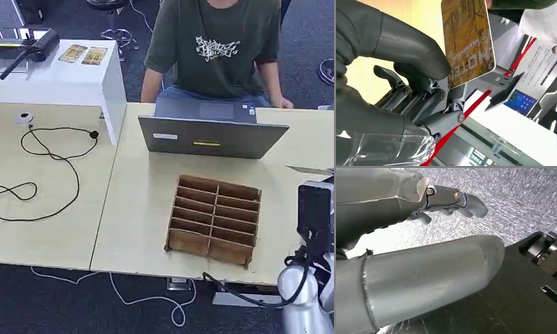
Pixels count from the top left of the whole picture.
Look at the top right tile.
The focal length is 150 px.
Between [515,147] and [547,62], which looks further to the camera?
[547,62]

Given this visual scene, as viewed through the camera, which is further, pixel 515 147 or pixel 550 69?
pixel 550 69

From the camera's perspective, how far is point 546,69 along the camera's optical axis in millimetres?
7047

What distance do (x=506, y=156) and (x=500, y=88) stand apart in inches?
113.75

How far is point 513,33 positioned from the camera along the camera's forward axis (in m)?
4.924

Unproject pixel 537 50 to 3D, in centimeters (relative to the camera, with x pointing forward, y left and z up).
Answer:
(684.2, -426.2, 154.5)

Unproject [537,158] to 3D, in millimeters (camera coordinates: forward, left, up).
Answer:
(2856, -1796, -1491)

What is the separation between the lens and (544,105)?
785.7 centimetres

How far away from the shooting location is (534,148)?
9.932 ft

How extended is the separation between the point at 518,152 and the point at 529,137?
469 mm

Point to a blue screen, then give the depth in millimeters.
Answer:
(519, 102), 8517 millimeters

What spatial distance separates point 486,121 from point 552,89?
19.361 ft

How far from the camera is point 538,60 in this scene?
7034mm

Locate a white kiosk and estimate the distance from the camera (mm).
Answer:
(545, 72), 7134 mm

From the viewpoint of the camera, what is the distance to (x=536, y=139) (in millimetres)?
3217

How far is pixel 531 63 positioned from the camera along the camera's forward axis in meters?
7.314

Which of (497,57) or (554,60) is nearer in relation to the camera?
(497,57)

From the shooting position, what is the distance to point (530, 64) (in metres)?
7.355

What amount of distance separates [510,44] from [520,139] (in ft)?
11.555
